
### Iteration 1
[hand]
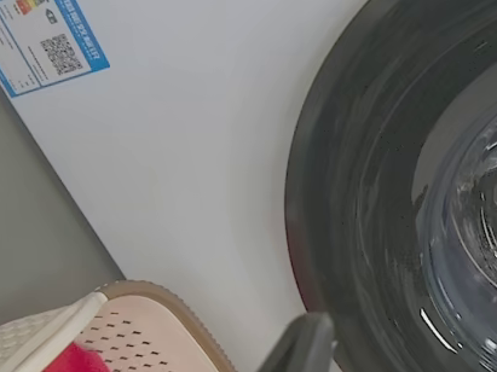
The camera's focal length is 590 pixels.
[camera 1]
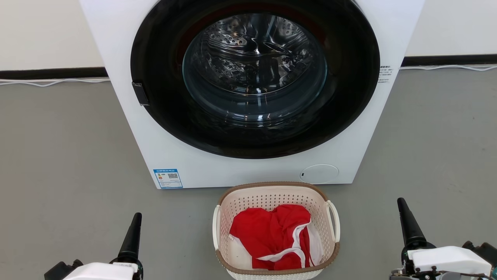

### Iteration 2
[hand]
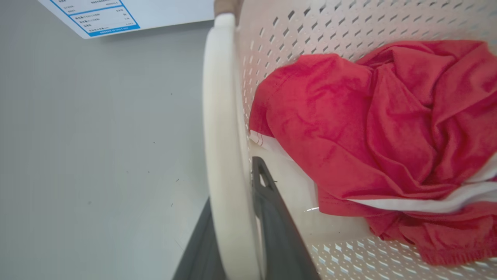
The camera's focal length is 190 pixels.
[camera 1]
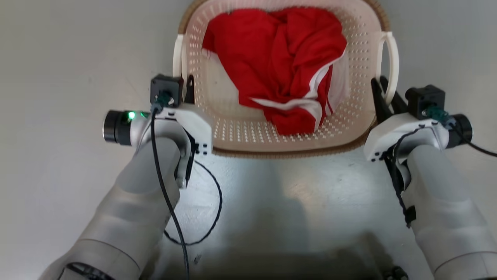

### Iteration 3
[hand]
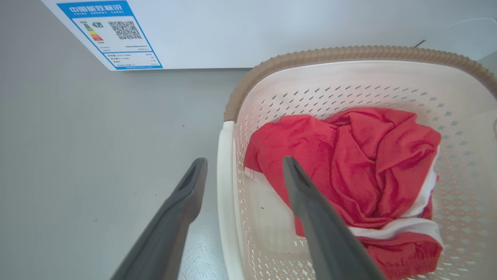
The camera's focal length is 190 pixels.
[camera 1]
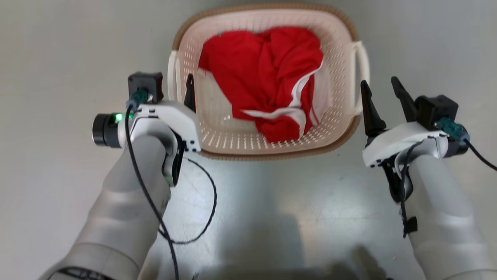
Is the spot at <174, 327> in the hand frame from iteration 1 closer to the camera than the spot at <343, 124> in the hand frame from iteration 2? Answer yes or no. no
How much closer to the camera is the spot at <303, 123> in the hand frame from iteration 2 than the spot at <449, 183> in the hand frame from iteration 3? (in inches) 1.4 in
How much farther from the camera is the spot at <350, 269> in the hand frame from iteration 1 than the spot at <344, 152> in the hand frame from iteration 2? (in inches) 13.0 in
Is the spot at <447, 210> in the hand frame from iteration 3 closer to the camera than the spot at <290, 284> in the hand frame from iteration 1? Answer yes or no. yes
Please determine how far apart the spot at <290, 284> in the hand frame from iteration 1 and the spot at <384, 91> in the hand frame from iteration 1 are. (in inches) around 9.0 in
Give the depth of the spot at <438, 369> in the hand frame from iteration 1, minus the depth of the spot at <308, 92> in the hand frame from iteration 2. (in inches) 12.9 in
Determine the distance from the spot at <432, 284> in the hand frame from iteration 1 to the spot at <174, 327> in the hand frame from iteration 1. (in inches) around 9.2 in
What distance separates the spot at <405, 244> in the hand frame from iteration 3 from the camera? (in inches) around 7.1 in
